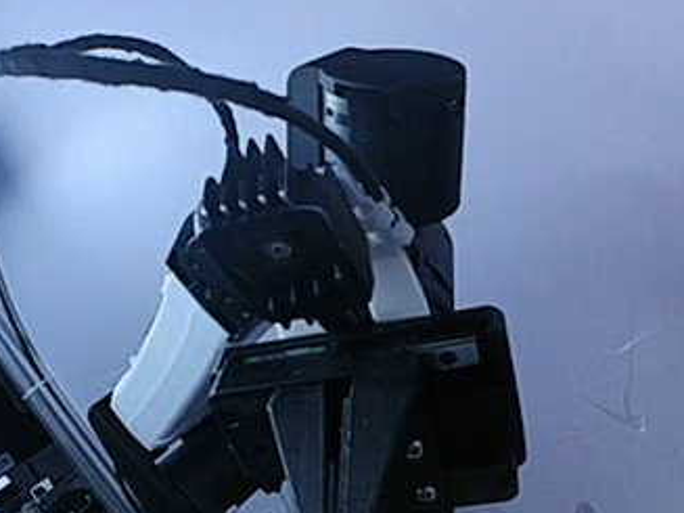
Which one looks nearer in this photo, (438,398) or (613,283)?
(438,398)

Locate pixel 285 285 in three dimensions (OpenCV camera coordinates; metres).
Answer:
(-0.015, 0.008, 0.188)

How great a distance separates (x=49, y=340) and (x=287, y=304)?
2.106ft

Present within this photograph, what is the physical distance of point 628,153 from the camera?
623mm

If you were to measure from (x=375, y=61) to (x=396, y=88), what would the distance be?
3.2cm

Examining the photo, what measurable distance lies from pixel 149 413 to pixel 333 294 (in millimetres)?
310

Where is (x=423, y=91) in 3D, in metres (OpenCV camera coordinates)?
(0.029, -0.058, 0.246)

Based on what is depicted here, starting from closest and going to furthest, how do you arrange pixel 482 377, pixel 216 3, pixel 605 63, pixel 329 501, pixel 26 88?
1. pixel 329 501
2. pixel 482 377
3. pixel 605 63
4. pixel 216 3
5. pixel 26 88

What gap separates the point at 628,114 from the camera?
2.028ft

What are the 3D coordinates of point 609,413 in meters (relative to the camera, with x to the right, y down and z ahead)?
(0.266, 0.152, 0.657)

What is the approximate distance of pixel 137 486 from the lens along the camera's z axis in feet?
1.590

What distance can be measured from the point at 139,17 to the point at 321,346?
0.569m

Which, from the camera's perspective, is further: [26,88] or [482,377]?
[26,88]

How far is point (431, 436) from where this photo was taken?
218 mm

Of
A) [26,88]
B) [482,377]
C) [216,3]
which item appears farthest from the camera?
[26,88]

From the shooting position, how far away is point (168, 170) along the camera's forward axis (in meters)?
0.691

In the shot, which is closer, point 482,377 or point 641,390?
point 482,377

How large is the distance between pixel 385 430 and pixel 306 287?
0.156ft

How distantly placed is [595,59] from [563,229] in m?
0.162

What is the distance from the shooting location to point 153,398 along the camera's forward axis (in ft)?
1.475

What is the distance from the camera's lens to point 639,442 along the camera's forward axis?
25.79 inches

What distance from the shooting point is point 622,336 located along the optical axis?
646 millimetres

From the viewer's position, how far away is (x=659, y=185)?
62.2 cm
